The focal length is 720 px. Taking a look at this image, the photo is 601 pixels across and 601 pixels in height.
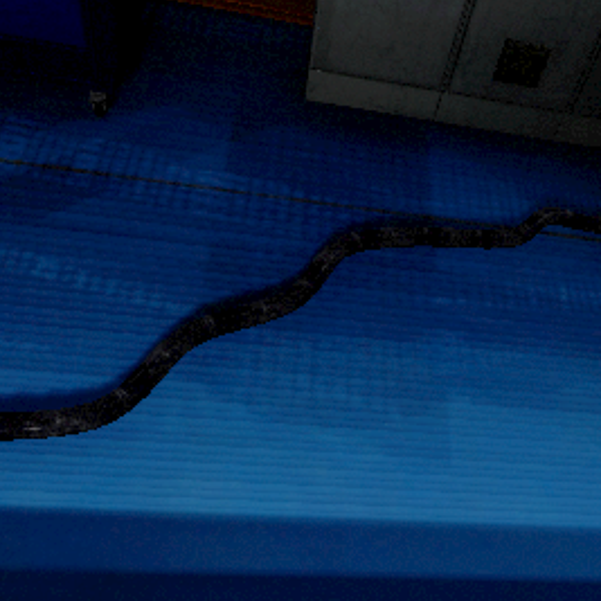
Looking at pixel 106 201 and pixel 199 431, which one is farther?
pixel 106 201

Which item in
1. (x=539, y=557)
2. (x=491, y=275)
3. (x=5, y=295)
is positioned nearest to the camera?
(x=539, y=557)

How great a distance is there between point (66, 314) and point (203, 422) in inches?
26.8

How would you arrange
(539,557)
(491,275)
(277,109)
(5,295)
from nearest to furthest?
(539,557) < (5,295) < (491,275) < (277,109)

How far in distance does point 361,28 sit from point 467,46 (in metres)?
0.53

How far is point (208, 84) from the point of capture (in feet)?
12.5

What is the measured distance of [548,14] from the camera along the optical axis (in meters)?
3.27

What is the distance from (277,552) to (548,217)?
6.66 feet

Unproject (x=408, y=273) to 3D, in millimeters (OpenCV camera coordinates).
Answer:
(492, -122, 3163)

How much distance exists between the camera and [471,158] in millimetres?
3705

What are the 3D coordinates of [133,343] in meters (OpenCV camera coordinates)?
(-0.58, 0.15, 2.82)

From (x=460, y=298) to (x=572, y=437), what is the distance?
0.77 metres

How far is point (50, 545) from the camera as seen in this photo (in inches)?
92.7

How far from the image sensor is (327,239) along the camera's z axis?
10.6 ft

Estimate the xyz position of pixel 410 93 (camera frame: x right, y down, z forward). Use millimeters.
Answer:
(594, -1096, 3731)

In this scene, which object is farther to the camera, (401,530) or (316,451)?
(316,451)

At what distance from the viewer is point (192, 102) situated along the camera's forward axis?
3.71 m

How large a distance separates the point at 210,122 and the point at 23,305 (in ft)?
4.24

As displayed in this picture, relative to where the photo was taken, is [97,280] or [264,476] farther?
[97,280]

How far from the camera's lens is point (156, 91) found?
3.73 meters

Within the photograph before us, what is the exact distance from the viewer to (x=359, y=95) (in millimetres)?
3776

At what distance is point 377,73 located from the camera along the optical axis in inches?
143

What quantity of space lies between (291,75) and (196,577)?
265 centimetres
